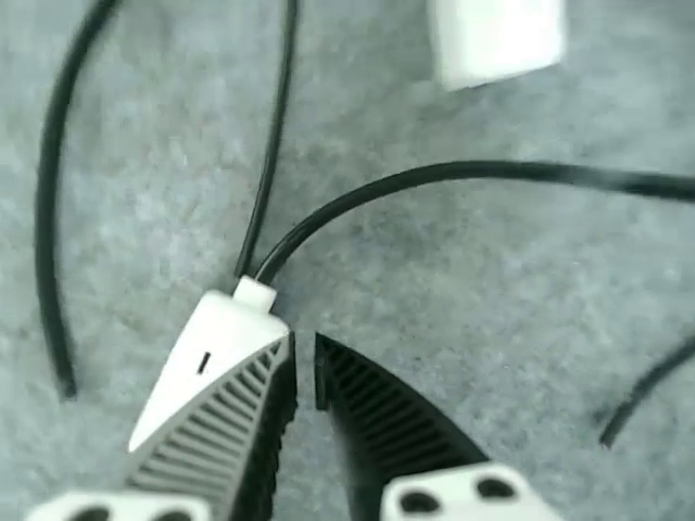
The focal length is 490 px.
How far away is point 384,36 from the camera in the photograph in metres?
0.15

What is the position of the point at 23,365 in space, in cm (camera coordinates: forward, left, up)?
(14.7, 9.6, -3.2)

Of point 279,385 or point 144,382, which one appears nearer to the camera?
point 279,385

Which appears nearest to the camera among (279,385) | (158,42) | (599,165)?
(279,385)

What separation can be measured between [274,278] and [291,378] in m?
0.05

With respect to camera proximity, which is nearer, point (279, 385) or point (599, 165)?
point (279, 385)

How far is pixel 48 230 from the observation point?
0.14m

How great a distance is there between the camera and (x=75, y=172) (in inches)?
5.62

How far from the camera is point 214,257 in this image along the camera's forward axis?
15.1 centimetres

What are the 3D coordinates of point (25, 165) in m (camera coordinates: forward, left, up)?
(0.140, 0.091, 0.027)

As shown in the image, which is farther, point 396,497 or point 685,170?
point 685,170

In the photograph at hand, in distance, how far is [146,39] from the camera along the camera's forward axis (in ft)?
0.46

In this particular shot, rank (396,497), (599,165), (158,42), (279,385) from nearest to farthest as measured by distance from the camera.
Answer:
(396,497)
(279,385)
(158,42)
(599,165)

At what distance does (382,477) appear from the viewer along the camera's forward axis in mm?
80

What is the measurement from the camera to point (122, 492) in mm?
74

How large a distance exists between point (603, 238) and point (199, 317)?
0.14m

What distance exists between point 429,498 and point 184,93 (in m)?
0.12

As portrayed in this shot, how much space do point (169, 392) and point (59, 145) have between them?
7.8 cm

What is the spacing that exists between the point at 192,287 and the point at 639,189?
0.15 metres

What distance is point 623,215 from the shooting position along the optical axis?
16.8 centimetres

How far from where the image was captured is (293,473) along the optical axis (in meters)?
0.16

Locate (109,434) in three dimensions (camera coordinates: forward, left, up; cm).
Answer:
(15.3, 7.3, -5.4)
